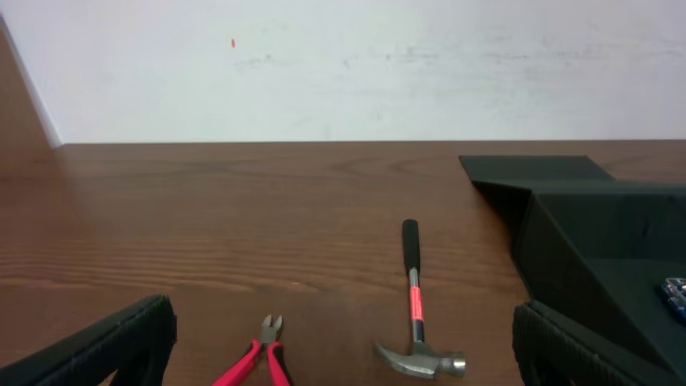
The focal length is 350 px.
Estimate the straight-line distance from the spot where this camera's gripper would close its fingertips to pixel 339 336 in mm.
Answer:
201

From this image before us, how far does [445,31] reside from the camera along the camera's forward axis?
502 millimetres

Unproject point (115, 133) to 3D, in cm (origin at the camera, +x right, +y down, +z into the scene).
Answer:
(-42.1, -11.0, 63.1)

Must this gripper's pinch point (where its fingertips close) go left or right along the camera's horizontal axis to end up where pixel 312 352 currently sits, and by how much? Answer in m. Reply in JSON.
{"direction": "left", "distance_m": 0.025}

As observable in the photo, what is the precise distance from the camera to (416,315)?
277 millimetres

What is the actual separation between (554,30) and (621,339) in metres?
0.46

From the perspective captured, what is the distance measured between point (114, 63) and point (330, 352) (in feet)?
1.90

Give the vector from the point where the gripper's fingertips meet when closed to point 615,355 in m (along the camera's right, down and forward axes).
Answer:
(0.051, -0.004, -0.031)

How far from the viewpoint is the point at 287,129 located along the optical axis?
60.2 centimetres

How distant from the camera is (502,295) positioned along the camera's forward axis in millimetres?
309

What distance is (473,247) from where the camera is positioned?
1.200 ft

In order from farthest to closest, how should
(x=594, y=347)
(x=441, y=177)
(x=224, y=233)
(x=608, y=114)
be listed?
(x=608, y=114) > (x=441, y=177) > (x=224, y=233) > (x=594, y=347)

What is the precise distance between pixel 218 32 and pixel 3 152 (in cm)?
40.5

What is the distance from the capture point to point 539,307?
0.280 feet

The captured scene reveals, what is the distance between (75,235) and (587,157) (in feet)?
2.31

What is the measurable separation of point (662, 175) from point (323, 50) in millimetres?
511

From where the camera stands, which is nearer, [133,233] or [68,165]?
[133,233]

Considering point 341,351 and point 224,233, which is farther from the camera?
point 224,233

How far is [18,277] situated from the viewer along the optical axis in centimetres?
35.0

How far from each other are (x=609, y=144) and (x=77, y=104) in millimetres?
905

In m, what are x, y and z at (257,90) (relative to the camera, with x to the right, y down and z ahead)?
(-0.143, -0.169, 0.568)

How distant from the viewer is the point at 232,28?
20.52 inches

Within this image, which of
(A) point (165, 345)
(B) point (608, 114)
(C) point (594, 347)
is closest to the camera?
(C) point (594, 347)

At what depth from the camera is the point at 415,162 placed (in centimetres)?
53.9

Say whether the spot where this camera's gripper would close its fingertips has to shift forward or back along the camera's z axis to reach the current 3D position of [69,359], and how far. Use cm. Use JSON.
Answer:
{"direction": "back", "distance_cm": 3.4}

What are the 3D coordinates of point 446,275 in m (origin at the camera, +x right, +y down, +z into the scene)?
(0.097, 0.078, 0.334)

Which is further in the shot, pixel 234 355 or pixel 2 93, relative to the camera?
pixel 2 93
